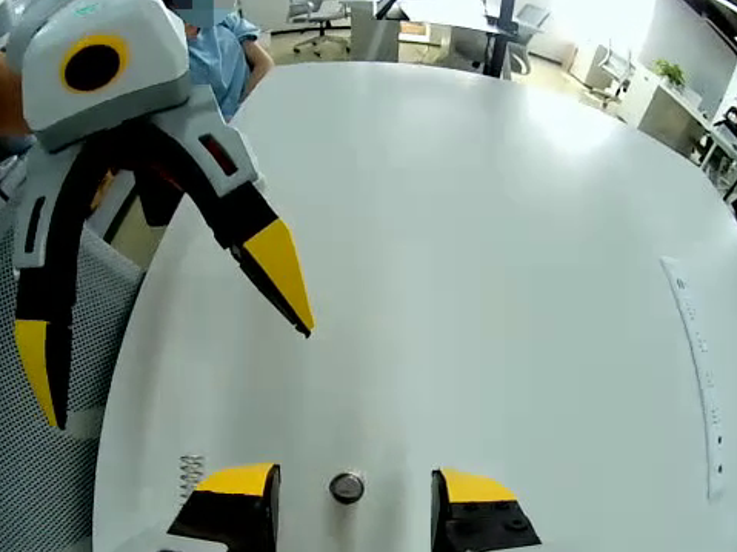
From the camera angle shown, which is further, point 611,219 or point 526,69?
point 526,69

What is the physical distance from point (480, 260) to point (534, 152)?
225mm

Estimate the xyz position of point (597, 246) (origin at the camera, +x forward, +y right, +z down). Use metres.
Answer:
(0.284, 0.242, -0.038)

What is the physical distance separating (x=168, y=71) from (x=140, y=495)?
24.9cm

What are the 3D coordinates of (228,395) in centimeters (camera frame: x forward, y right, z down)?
(19.1, -9.2, 7.8)

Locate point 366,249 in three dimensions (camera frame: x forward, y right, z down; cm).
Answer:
(26.3, -0.1, -2.1)

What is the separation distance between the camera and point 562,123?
0.44 m

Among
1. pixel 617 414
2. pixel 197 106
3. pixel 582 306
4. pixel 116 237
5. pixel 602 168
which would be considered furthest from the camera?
pixel 116 237

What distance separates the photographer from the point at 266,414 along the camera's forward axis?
186mm

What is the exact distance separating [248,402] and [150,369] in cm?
8.6

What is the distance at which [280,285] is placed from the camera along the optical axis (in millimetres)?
127

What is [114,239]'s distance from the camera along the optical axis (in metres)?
1.14

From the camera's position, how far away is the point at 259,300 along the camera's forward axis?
0.23 m

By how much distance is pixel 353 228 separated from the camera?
275mm

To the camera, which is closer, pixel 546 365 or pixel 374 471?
pixel 374 471

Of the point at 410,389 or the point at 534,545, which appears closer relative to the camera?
the point at 534,545

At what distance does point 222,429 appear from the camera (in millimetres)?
178

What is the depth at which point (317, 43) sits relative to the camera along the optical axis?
2.72m

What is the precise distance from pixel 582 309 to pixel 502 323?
0.09 m

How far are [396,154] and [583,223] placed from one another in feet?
0.72

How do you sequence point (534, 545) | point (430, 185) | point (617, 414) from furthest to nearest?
1. point (430, 185)
2. point (617, 414)
3. point (534, 545)

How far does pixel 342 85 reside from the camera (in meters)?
0.46

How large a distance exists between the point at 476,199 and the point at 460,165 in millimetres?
55
